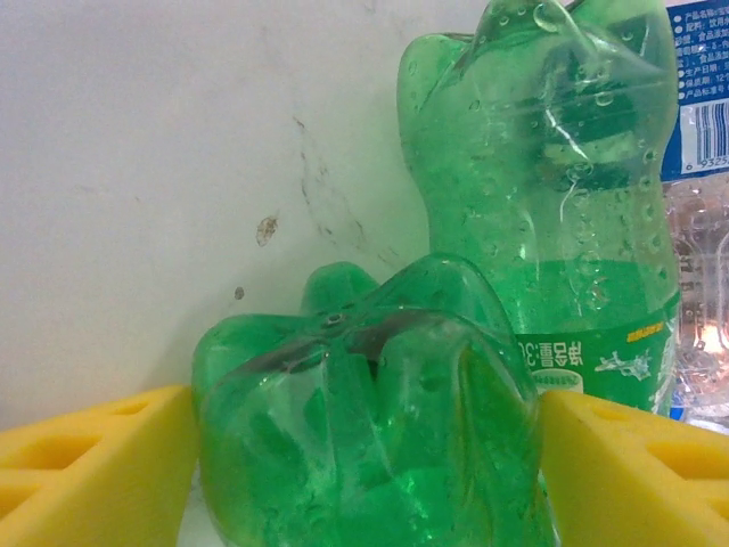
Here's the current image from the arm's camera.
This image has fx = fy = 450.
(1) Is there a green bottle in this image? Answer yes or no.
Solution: Yes.
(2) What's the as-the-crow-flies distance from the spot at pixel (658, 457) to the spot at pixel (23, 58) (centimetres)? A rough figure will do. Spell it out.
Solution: Twelve centimetres.
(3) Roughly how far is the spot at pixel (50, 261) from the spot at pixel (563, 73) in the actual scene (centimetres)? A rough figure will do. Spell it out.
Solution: Ten centimetres.
